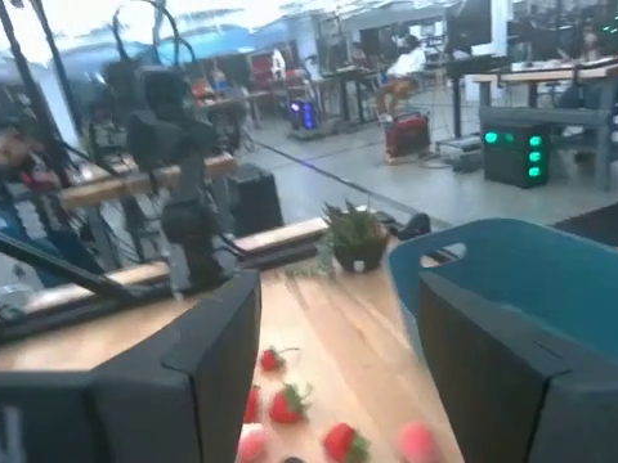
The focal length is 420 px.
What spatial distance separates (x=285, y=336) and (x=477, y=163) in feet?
12.631

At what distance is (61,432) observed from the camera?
34 millimetres

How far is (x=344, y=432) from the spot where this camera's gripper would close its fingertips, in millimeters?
310

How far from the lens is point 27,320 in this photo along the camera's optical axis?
68.1 centimetres

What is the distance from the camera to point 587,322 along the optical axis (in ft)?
1.455

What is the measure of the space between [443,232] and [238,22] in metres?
5.224

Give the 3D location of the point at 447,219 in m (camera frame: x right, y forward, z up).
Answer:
(0.994, 3.032, 0.089)

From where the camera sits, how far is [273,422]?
0.429m

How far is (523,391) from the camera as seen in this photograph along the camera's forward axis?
67mm

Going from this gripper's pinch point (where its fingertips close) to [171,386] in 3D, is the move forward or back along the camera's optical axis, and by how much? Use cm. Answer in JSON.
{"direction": "back", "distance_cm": 5.4}

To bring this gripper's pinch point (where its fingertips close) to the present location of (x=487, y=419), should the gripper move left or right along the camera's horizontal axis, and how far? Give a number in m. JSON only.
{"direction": "right", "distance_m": 0.026}

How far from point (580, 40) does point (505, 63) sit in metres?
0.551

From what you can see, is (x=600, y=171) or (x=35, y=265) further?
(x=600, y=171)

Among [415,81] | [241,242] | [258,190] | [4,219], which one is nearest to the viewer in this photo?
[241,242]

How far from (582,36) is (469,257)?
11.875 feet

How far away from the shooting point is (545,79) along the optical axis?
313.9 centimetres

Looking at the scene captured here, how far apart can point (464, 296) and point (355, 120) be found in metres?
5.718

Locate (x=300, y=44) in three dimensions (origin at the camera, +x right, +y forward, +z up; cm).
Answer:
(-10.8, 517.2, 234.4)

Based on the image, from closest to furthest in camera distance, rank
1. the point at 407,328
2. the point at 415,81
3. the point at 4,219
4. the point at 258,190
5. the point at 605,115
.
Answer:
the point at 407,328 → the point at 4,219 → the point at 258,190 → the point at 605,115 → the point at 415,81

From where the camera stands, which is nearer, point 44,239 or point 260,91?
point 44,239

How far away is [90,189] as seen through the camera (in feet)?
5.681

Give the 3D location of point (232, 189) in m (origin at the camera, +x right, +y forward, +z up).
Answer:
(-0.500, 2.697, 0.273)

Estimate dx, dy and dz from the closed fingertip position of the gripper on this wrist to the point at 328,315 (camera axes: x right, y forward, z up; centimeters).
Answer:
(2.1, 48.6, -10.2)

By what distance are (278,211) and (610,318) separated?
2403 millimetres

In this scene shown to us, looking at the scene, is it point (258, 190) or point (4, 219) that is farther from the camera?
point (258, 190)

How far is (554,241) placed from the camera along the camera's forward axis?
1.522 feet

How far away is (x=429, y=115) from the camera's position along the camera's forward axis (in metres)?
4.974
